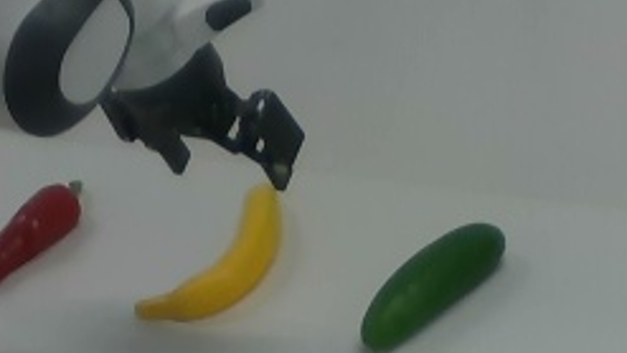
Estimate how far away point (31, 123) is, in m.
0.915
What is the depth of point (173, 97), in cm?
105.5
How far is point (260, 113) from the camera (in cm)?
107.9
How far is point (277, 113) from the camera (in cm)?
109.4
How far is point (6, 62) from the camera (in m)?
0.888
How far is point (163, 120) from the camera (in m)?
1.072
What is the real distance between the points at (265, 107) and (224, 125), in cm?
3.8
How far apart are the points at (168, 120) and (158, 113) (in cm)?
1.1
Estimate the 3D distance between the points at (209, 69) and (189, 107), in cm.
3.0
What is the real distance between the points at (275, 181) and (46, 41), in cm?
29.8
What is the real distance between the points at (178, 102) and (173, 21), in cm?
7.5
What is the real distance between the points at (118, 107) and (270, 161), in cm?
12.1
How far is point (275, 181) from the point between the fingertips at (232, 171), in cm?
5.1
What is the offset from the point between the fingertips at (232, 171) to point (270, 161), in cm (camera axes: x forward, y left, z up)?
-6.6, -3.1, 0.4
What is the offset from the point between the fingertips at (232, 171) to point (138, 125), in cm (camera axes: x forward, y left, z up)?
-1.6, 7.1, 3.4
